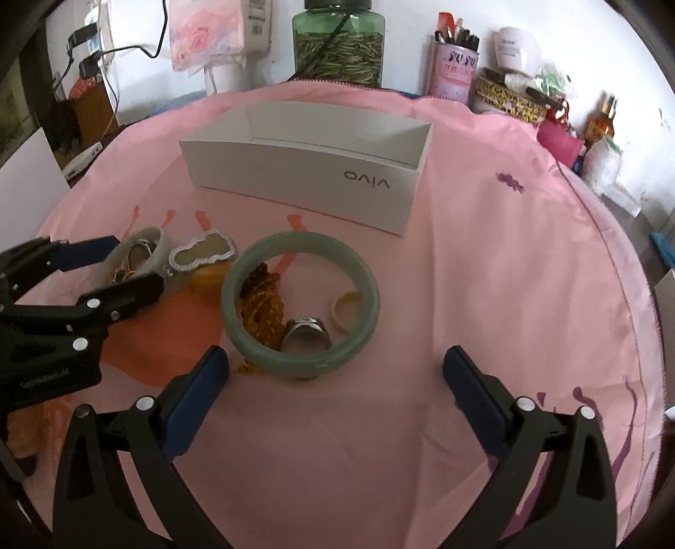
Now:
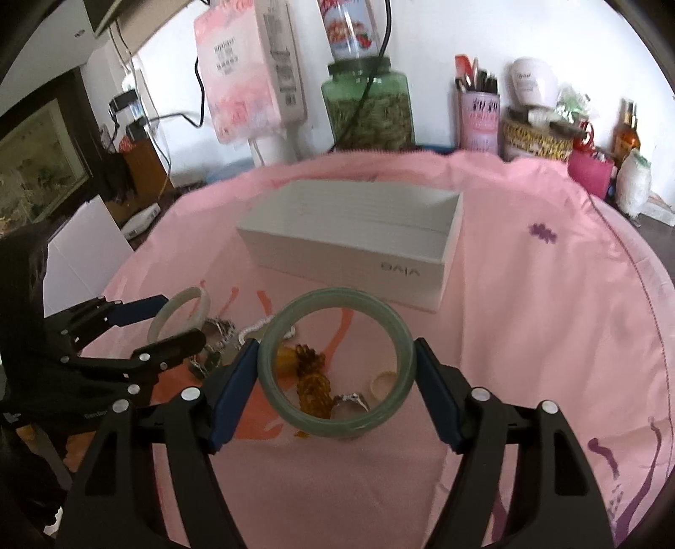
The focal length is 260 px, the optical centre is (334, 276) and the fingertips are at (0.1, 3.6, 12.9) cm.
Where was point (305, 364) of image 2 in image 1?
[253, 283]
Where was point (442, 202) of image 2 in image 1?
[413, 129]
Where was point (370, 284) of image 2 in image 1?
[329, 203]
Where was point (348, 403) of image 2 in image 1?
[305, 329]
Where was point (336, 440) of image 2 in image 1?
[298, 378]
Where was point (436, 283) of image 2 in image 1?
[407, 198]
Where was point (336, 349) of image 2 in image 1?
[289, 265]
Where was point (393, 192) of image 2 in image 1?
[358, 115]
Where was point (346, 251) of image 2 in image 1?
[305, 157]
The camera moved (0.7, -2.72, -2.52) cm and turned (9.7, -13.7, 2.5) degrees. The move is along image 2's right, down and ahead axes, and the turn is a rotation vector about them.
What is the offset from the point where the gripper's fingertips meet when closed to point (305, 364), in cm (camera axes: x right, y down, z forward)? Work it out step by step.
Match in image 1: (253, 283)
Lens distortion: too large to triangulate
Depth ≈ 15.2 cm
Right of the camera ≈ -1.8 cm
Down from the camera ≈ 5.4 cm
Offset = (right, down, depth) - fingertips = (-1.8, 5.4, 15.2) - (0.1, 3.6, 12.9) = (-1.9, 1.8, 2.3) cm
Between the fingers? no
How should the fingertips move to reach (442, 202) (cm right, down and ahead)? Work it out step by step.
Match in image 1: (413, 129)
Lens distortion: too large to triangulate
Depth ≈ 20.2 cm
Right of the camera ≈ 9.2 cm
Down from the camera ≈ -6.4 cm
Offset = (right, down, depth) - fingertips = (9.2, -6.4, 20.2) - (0.1, 3.6, 12.9) = (9.1, -10.0, 7.3) cm
Between the fingers? no
